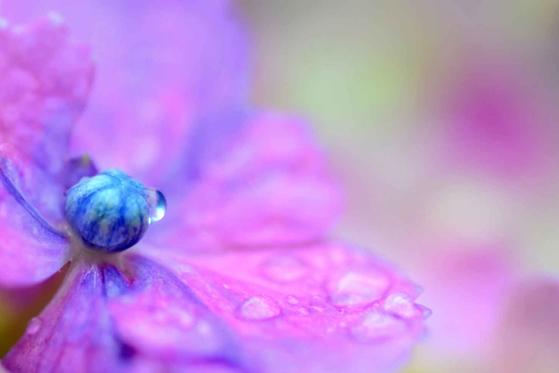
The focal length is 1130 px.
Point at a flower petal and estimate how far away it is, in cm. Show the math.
Pixel: (226, 325)
Edges: (10, 351), (425, 313)
Size in the image = sqrt((425 - 10)**2 + (351 - 313)**2) = 417 px
Real size ~ 1.7 cm
Distance from the camera = focal length * real size / size in the image = 1130 * 1.7 / 417 = 4.6 cm
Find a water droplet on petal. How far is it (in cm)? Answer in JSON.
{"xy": [358, 288], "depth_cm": 5.3}
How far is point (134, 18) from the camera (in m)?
0.07
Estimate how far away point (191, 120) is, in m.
0.07
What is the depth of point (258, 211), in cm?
6.6
